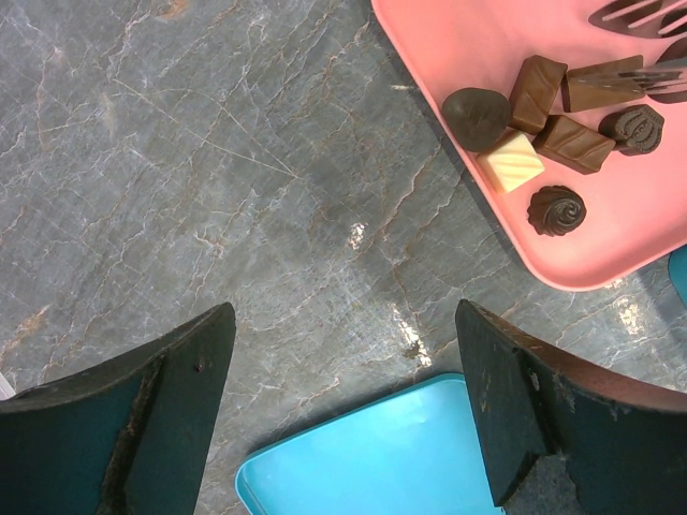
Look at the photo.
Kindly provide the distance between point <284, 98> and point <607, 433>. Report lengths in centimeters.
Roughly 23.1 cm
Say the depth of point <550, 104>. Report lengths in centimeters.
Roughly 21.3 cm
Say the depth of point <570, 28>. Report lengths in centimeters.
Roughly 21.8 cm
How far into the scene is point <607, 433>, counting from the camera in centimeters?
Roughly 6.3 cm
